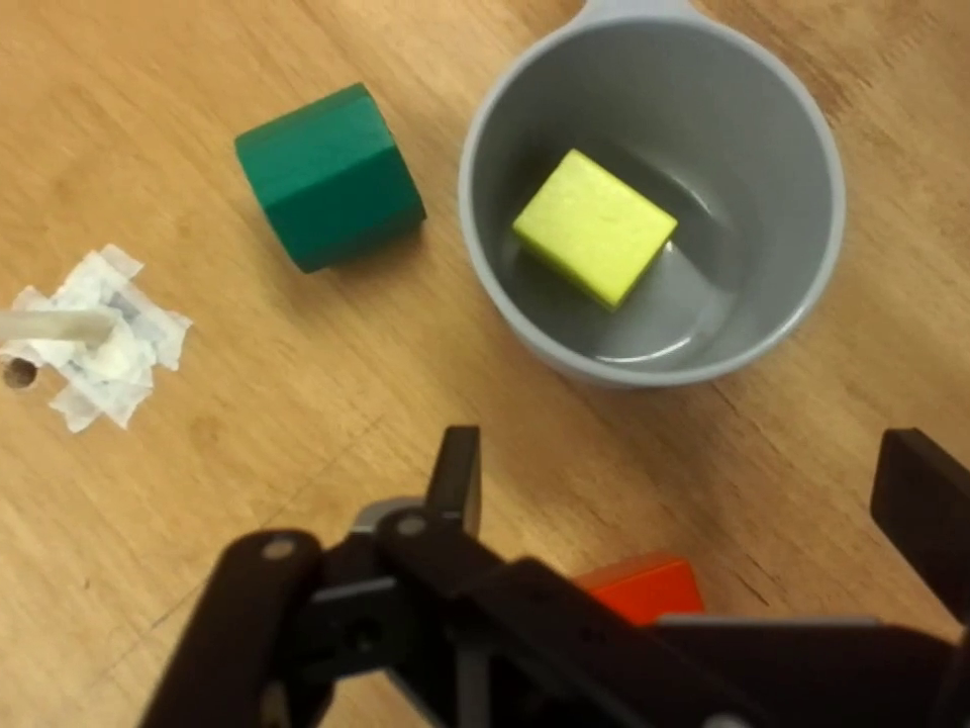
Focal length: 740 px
Operator: If a detector's box for the green hexagonal block located at column 332, row 182 landed squarely on the yellow-green block located at column 595, row 224, is the box displaced to the right or left of where it belongs? Answer in JSON.
Robot: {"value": "right"}
Operator: Camera's view: is leftward or rightward the way to push the yellow-green block located at column 595, row 224 so it ends up touching the green hexagonal block located at column 332, row 182? Answer in JSON.
Robot: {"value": "leftward"}
